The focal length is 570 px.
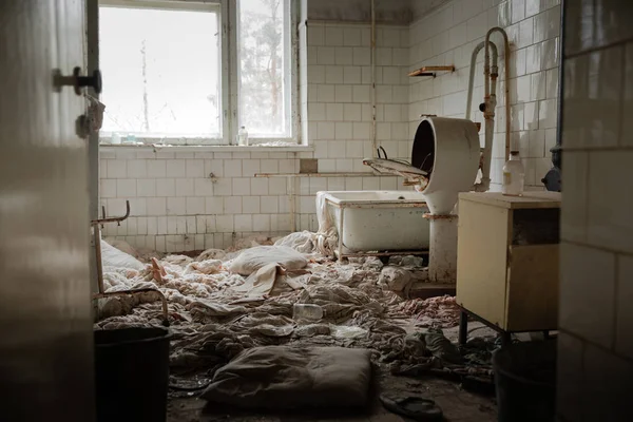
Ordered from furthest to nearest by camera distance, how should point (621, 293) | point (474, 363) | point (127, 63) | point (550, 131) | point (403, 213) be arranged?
point (127, 63) > point (403, 213) > point (550, 131) > point (474, 363) > point (621, 293)

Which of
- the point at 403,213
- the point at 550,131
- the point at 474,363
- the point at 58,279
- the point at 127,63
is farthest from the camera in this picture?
the point at 127,63

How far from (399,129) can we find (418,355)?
3724 mm

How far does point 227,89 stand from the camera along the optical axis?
5.91 meters

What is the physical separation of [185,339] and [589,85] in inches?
99.4

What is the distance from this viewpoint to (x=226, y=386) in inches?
89.7

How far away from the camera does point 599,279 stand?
90cm

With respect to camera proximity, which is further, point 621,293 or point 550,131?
point 550,131

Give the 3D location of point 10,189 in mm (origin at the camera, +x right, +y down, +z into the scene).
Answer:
(-494, -35, 913)

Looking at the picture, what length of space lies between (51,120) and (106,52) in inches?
196

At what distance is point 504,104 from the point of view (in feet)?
13.4

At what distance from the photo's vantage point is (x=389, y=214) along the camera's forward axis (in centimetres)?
465

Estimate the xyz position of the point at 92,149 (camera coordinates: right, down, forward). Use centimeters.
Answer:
(-130, -36, 328)

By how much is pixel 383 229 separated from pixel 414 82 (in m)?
2.00

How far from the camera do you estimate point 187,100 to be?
233 inches

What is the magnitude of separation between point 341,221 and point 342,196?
0.54 meters

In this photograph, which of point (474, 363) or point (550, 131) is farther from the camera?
point (550, 131)

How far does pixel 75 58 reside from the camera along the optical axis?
1.44 m

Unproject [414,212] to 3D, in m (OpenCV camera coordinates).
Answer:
(0.80, 0.01, 4.67)

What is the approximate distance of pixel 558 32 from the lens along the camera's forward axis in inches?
137

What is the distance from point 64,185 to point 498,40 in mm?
3631

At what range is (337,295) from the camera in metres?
3.63

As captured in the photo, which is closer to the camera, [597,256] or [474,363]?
[597,256]
